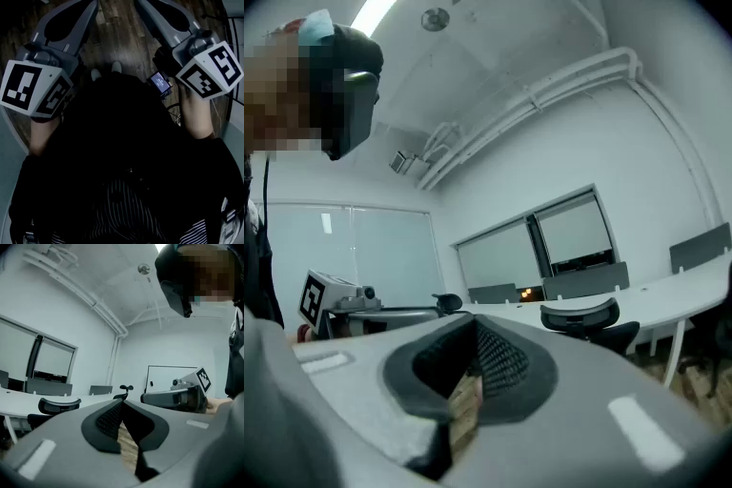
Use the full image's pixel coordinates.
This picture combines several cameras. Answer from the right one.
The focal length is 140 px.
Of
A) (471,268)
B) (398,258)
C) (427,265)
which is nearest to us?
(398,258)

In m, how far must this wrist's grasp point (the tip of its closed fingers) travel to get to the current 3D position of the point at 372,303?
0.17

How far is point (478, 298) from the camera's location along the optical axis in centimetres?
204.0

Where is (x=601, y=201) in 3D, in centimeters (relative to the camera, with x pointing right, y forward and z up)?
(115.6, 124.6, 42.2)

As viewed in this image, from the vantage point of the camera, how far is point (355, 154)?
1441 mm

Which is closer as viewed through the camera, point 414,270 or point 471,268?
point 414,270

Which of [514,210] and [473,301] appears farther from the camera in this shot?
[473,301]

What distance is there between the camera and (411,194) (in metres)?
2.10

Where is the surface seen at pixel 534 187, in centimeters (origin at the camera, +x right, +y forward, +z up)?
(54.7, 158.7, 65.8)

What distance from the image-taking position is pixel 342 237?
119.8 centimetres

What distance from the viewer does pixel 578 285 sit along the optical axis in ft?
4.22

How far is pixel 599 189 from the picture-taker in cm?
119.0

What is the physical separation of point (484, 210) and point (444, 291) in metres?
1.40

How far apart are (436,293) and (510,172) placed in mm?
1995

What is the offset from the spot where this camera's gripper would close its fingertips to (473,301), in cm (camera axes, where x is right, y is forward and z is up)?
(-20.1, 200.6, -83.8)

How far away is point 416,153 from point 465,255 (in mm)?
2198

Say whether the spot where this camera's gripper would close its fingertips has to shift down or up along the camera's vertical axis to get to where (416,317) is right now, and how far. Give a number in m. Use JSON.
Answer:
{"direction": "down", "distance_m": 0.028}

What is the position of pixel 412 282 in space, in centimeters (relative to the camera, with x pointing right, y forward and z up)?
(-101.9, 177.9, -53.7)

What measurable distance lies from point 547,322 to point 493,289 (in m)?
1.35

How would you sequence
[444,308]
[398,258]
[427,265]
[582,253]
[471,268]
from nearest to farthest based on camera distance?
[444,308] → [582,253] → [398,258] → [427,265] → [471,268]

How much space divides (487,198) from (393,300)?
1849 millimetres

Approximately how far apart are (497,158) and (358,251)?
2.19m

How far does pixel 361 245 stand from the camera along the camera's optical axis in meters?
1.37

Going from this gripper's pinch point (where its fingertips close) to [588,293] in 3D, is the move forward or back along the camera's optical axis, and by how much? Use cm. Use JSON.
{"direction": "forward", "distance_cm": 112.4}

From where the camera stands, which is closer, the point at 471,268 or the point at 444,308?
the point at 444,308

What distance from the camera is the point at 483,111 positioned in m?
1.65

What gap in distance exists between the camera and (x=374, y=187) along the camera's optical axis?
163.4 cm
